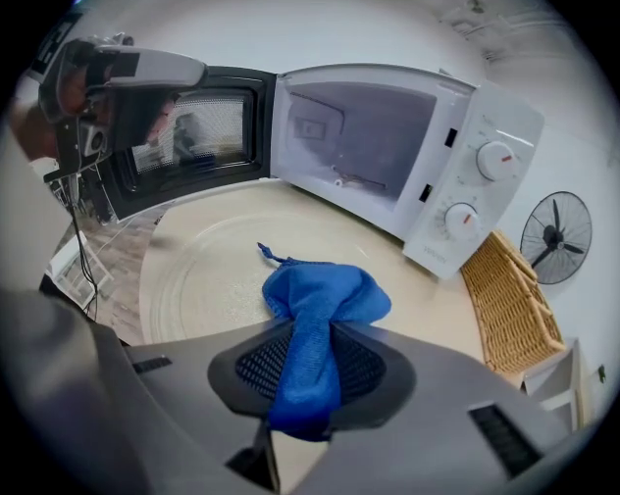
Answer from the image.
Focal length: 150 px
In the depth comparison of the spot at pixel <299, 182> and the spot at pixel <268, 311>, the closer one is the spot at pixel <268, 311>.
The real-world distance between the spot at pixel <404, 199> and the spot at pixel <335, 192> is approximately twelve centimetres.
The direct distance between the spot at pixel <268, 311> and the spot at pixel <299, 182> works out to twenty-seven centimetres.
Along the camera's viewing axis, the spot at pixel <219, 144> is twenty-three centimetres out.
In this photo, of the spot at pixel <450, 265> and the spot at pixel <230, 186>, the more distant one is the spot at pixel <230, 186>.
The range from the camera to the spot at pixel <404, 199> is nineteen centimetres.
